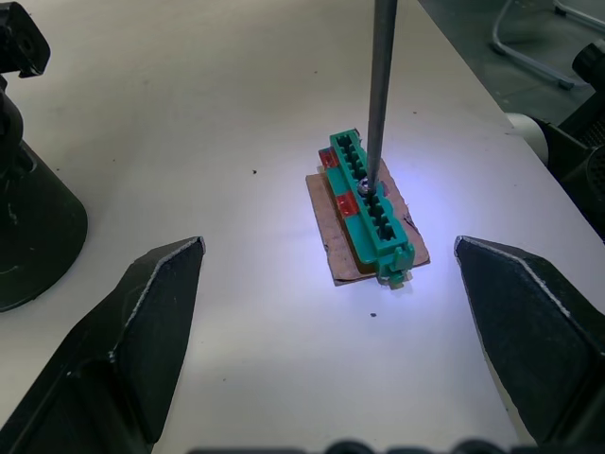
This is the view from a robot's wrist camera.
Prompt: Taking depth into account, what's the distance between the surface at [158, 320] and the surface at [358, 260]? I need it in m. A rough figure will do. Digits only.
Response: 0.05

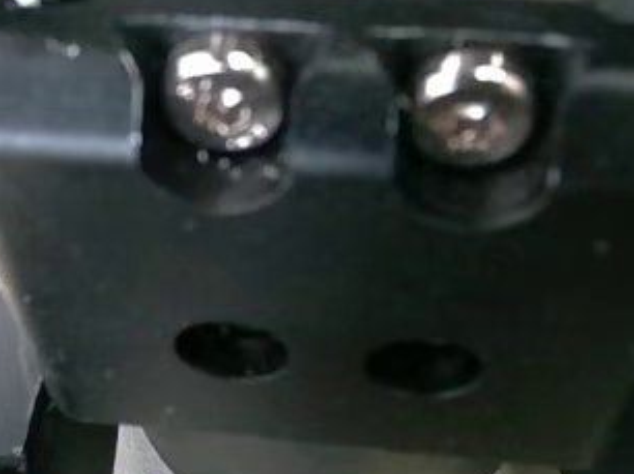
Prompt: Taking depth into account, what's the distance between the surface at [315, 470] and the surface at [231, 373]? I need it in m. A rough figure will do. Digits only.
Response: 0.02

